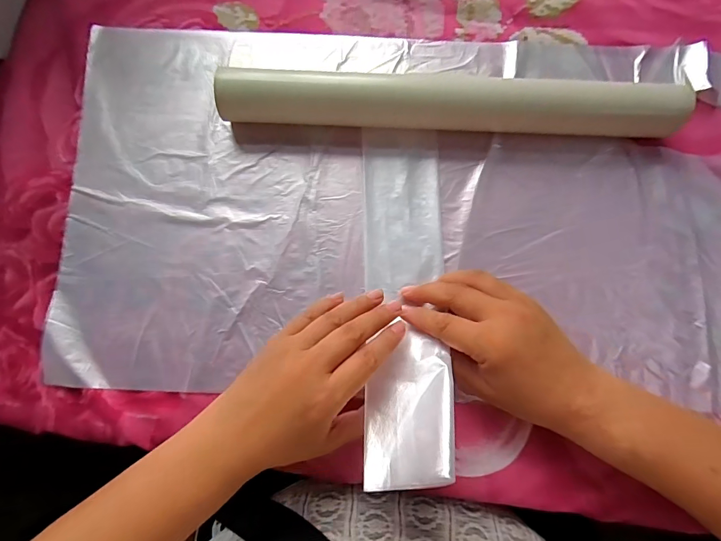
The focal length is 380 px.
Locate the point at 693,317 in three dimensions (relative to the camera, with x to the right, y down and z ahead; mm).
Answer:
(252, 35, 291)

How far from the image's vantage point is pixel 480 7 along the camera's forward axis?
34.0 centimetres

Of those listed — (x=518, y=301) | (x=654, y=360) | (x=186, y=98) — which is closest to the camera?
(x=518, y=301)

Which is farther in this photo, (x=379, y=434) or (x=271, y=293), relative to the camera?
(x=271, y=293)

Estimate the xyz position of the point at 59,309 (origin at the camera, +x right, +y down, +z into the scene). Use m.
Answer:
(-0.229, 0.029, 0.293)

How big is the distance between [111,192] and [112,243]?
0.041 m

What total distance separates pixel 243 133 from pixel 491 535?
0.366 meters

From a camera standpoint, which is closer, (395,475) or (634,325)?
(395,475)

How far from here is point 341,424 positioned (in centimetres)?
25.7

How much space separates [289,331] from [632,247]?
27.8cm

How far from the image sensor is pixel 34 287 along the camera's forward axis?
0.292 meters

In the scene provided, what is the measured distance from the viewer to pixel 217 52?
330 millimetres

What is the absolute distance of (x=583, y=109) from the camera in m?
0.284

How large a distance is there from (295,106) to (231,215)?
9.9 cm

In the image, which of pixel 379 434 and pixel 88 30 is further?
pixel 88 30

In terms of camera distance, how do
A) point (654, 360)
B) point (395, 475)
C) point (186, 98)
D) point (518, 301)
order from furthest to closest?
1. point (186, 98)
2. point (654, 360)
3. point (518, 301)
4. point (395, 475)

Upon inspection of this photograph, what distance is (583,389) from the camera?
23.3 cm

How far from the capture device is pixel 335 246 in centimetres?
30.7

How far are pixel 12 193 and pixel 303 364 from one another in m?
0.268

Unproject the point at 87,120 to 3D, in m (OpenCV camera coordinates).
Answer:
(-0.227, -0.124, 0.319)

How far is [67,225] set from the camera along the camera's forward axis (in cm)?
30.5

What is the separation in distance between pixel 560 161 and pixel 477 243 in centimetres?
9.9

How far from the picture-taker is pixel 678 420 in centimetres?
22.5
